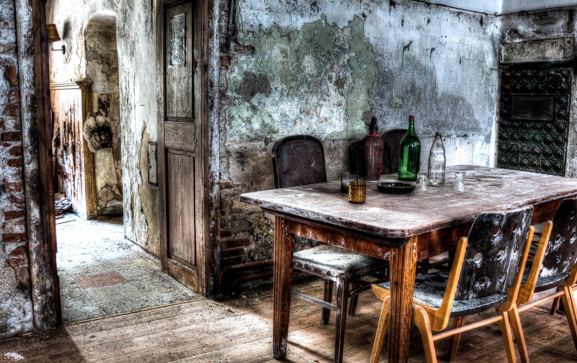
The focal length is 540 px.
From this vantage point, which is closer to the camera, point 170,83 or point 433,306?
point 433,306

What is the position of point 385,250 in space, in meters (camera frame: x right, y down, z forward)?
(0.41, 0.29, 2.27)

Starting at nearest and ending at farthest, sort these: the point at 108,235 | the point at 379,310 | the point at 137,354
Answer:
the point at 137,354, the point at 379,310, the point at 108,235

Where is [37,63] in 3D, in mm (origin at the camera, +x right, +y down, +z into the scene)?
(-1374, -651, 3115)

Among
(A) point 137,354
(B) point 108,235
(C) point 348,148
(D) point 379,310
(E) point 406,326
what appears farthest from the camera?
(B) point 108,235

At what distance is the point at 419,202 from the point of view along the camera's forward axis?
272 centimetres

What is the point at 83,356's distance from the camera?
9.75 feet

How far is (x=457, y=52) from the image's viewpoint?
5047 mm

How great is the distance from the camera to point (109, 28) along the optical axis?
6045 millimetres

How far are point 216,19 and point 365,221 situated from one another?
2036mm

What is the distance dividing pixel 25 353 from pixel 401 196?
2.15m

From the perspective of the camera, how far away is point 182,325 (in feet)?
11.1

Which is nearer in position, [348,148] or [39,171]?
[39,171]

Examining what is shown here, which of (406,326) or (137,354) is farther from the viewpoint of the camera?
(137,354)

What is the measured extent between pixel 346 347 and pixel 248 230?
4.23 ft

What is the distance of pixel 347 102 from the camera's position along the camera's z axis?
4.37m

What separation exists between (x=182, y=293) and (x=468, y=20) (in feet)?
11.8

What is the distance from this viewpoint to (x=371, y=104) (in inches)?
178

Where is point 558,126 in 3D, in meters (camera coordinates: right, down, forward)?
(2.52, -0.51, 4.88)

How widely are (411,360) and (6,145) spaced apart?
246 centimetres

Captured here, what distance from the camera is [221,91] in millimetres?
3747

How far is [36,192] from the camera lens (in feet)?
10.5

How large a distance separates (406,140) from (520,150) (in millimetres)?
2478
